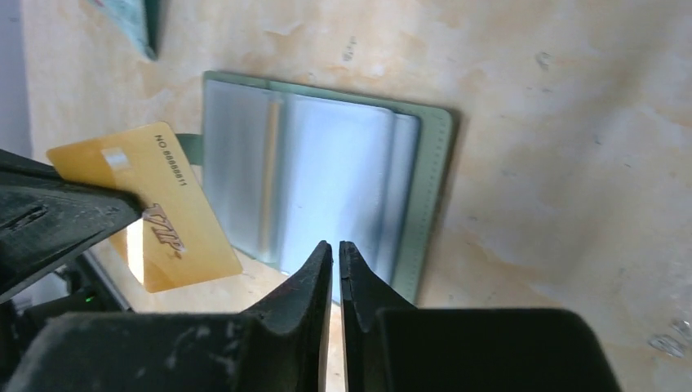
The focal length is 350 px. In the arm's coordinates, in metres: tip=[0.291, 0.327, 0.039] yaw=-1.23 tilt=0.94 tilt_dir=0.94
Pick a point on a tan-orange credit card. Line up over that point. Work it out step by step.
Tan-orange credit card: at (174, 248)
Spot straight below the gripper: (358, 239)
Offset right in the picture ~ -0.077 m
Offset up in the picture ~ -0.009 m
Picture right, in the arm's axes = (cos(yaw), sin(yaw)) = (cos(-1.23), sin(-1.23)) = (0.334, -0.942)
Picture up, in the arm's axes = (-sin(yaw), cos(yaw)) = (0.942, 0.334)
Move = offset right * picture right + offset up * picture up = -0.077 * (0.334, -0.942) + (-0.009) * (0.942, 0.334) = (-0.034, 0.070) m
Target = tip + move = (0.291, 0.327) + (-0.034, 0.070) = (0.257, 0.397) m
Length of the move = sqrt((-0.034)**2 + 0.070**2) = 0.078 m
Lined up to begin with (within 0.02 m)? 0.078 >= 0.02, so no
